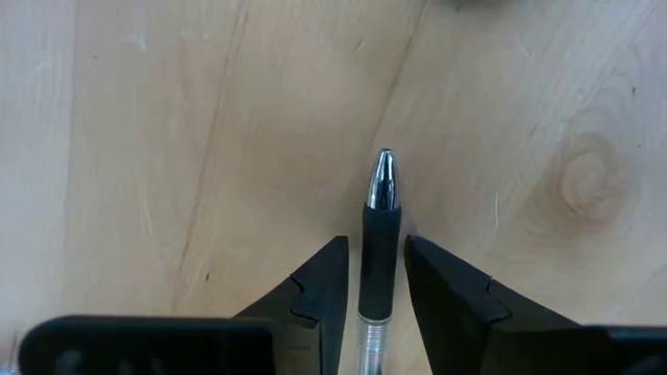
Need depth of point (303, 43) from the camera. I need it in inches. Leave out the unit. 3.8
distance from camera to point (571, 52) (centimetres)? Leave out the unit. 9.1
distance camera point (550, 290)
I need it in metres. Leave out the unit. 0.112
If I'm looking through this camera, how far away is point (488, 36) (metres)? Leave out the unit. 0.092
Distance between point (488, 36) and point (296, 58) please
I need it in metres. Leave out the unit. 0.054
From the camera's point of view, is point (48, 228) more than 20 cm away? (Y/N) N
